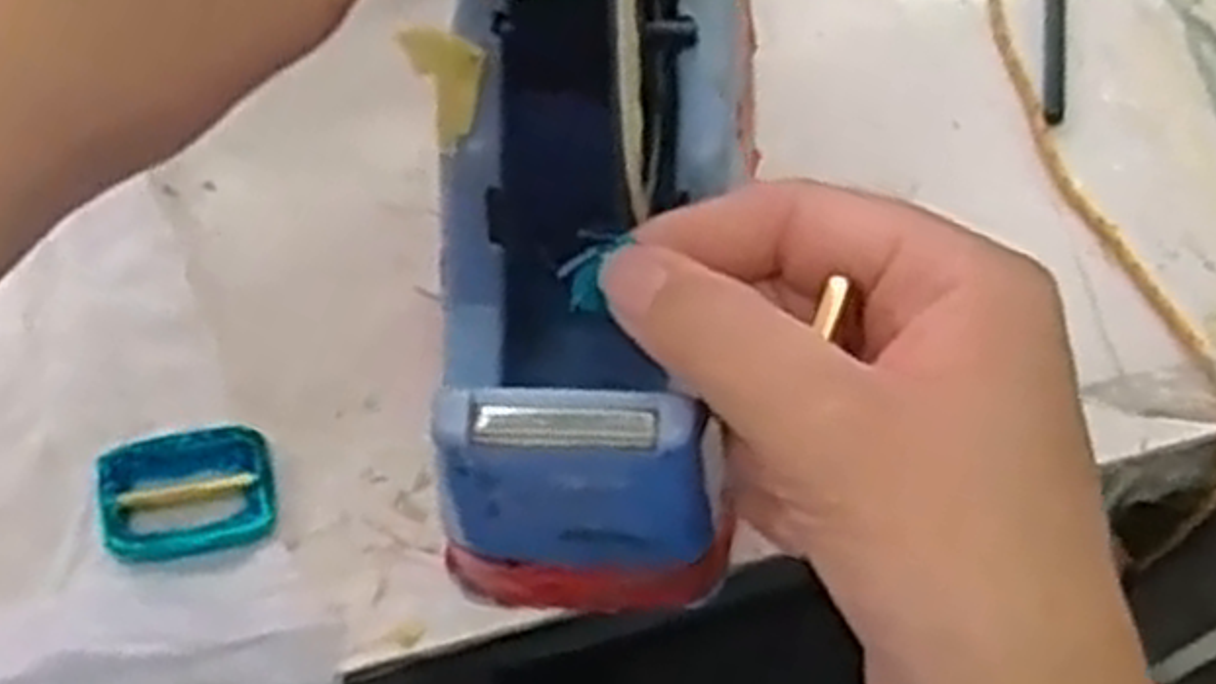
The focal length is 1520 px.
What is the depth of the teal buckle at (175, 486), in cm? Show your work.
Edge pixels: (95, 494), (277, 494)
Actual size ~ 4.8 cm
Apparent size = 277 - 95 = 182 px
Depth = focal length * actual size / apparent size = 1520 * 4.8 / 182 = 40.1 cm
